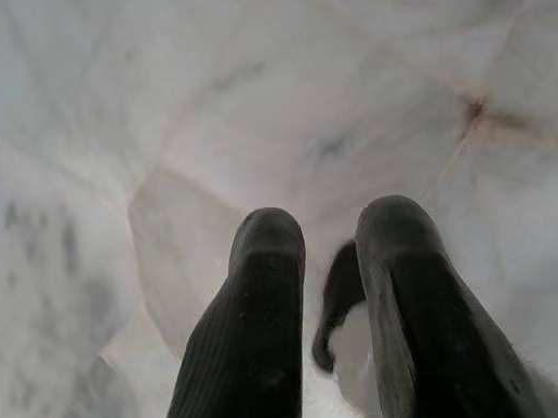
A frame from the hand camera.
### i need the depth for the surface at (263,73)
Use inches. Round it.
26

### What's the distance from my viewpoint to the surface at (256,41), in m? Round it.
0.65

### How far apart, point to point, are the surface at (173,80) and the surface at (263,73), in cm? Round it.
14

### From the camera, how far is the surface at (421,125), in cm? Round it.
63

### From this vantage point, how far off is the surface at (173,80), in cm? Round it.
67

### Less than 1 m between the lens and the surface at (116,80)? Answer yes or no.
Yes.

